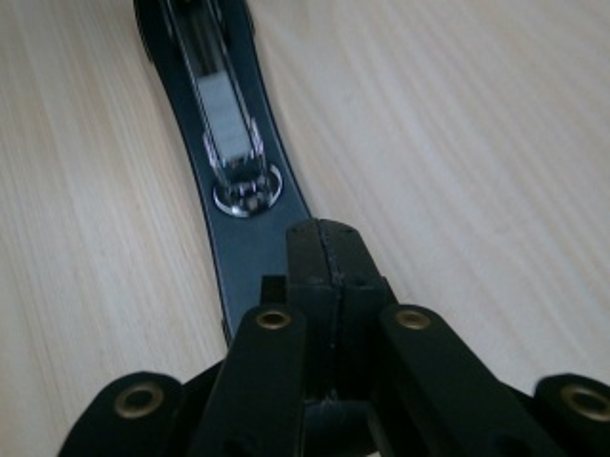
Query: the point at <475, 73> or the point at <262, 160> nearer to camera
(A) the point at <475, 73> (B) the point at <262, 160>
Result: B
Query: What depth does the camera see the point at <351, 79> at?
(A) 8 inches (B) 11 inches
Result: A
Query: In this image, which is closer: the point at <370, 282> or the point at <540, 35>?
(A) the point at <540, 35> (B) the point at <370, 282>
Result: B
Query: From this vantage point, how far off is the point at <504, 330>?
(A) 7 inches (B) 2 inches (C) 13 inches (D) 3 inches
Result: A
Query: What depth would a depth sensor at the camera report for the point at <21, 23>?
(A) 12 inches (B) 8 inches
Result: B
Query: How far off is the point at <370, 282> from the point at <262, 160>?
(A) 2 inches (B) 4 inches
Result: B
